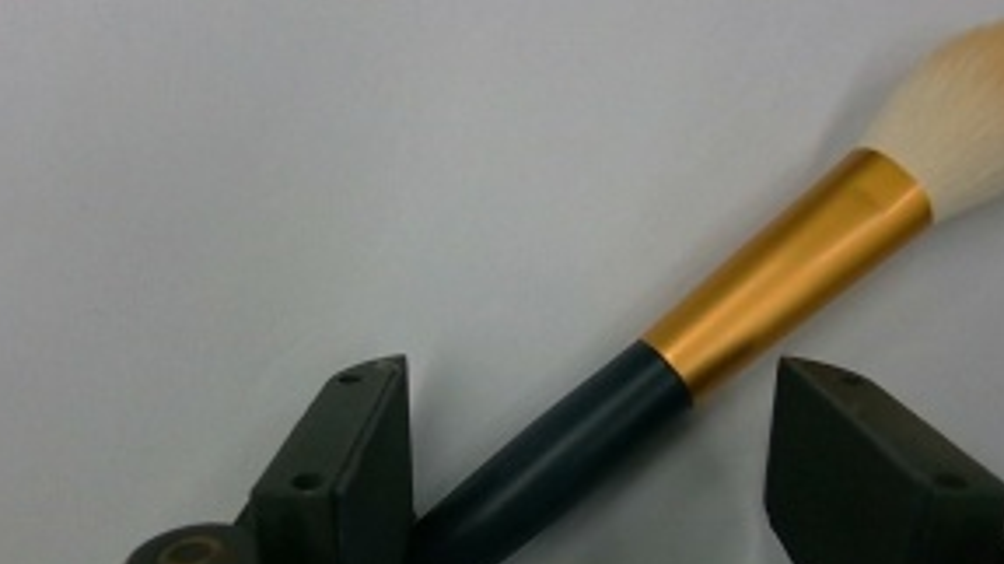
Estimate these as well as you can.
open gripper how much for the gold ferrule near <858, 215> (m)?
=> 0.014 meters
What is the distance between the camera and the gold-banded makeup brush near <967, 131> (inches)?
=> 4.7 inches
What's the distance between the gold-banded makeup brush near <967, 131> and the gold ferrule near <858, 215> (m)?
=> 0.023 meters
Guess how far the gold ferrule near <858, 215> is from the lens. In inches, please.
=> 4.6 inches
